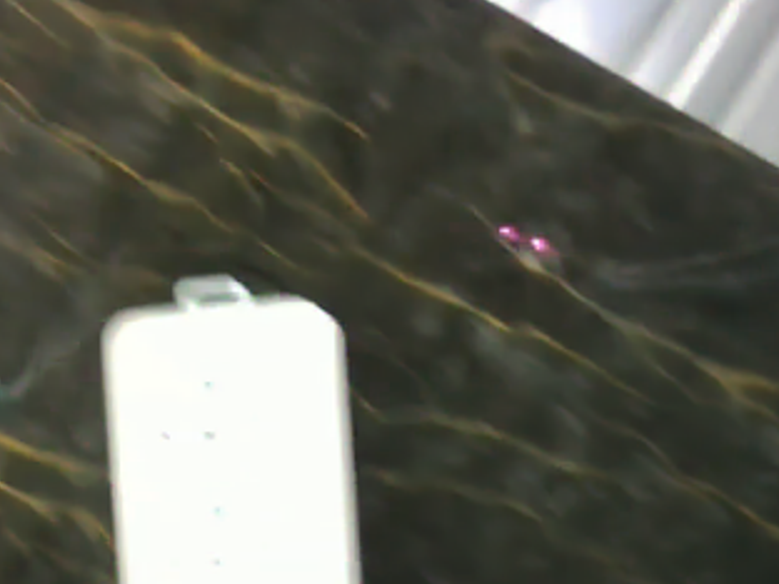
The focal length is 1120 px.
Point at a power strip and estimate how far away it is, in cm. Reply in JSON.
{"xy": [225, 358], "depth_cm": 36.0}
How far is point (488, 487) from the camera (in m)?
0.400
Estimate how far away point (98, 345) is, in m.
0.384
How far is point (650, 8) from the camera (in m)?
0.400
